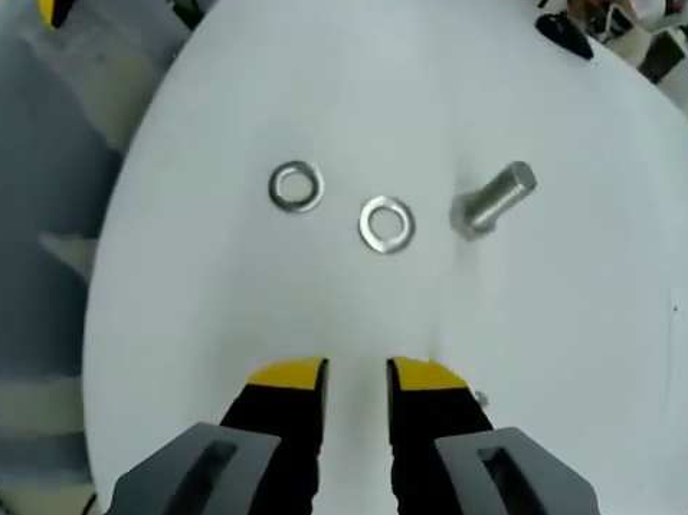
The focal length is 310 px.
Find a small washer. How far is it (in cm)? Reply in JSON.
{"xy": [386, 246], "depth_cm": 18.6}
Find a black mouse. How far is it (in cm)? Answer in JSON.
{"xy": [559, 28], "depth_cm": 28.2}
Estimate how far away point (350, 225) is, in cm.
18.8
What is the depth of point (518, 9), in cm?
31.8
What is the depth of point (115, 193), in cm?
18.1
